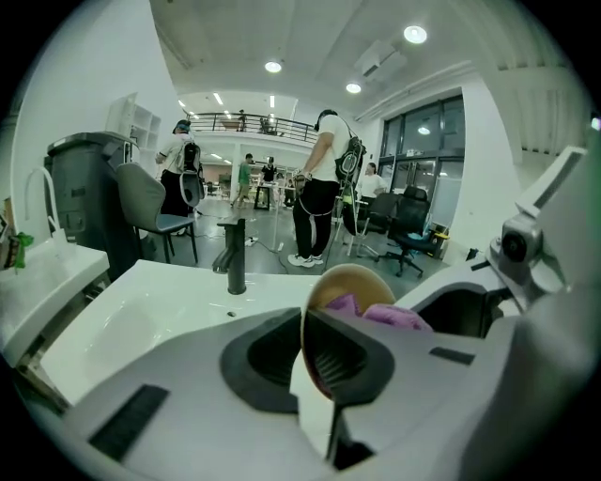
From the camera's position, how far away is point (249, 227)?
2.23m

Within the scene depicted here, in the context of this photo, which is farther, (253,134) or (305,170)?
(253,134)

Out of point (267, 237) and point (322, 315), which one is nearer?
point (322, 315)

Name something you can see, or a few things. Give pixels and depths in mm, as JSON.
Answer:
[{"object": "tan wooden bowl", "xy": [346, 287], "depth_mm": 131}]

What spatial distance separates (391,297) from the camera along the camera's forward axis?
12.6 centimetres

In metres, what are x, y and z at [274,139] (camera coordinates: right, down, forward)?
(-0.899, -3.385, 4.181)

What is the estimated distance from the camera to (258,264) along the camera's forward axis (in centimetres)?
132.2

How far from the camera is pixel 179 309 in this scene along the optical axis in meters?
0.22

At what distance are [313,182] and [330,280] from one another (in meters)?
1.07

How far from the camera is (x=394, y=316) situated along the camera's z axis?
63 mm

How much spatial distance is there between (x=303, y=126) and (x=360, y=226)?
15.503 ft

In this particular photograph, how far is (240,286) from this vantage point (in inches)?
11.49

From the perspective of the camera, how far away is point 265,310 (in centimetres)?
27.2

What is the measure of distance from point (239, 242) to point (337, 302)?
0.700ft

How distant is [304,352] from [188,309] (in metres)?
0.27

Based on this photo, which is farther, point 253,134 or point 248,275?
point 253,134

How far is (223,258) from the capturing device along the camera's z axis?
0.663ft

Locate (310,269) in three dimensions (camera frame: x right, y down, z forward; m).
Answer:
(0.092, 0.302, 1.389)
